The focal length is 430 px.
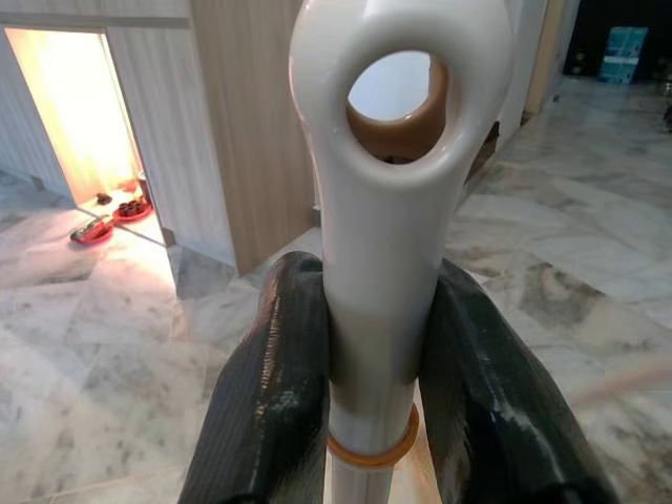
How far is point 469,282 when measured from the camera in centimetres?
8.3

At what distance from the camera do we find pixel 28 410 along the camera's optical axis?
1009mm

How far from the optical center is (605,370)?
1072mm

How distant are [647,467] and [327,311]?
1.11 meters

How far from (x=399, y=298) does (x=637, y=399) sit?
120.3cm

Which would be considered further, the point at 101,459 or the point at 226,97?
the point at 226,97

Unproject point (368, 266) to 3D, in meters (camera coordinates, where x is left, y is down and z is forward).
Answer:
(-0.004, 0.002, 0.068)

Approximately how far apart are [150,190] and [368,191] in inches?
61.67

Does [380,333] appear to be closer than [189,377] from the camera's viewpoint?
Yes

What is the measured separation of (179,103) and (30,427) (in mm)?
867

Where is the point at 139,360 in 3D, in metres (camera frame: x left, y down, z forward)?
(0.531, 0.290, 1.125)

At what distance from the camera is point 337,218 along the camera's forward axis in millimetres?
66

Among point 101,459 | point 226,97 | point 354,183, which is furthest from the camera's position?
point 226,97

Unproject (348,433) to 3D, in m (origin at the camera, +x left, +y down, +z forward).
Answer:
(-0.002, 0.041, 0.096)

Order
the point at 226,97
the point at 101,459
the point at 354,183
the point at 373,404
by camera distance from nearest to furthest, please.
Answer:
the point at 354,183
the point at 373,404
the point at 101,459
the point at 226,97

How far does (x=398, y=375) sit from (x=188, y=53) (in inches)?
45.71

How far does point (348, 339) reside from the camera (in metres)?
0.08

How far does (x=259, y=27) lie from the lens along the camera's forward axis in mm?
1169

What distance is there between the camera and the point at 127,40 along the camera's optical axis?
1.16 m

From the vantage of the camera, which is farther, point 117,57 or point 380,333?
point 117,57

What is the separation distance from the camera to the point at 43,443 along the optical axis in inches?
36.95

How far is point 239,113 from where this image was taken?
1206 millimetres

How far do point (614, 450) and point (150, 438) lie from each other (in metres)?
1.00
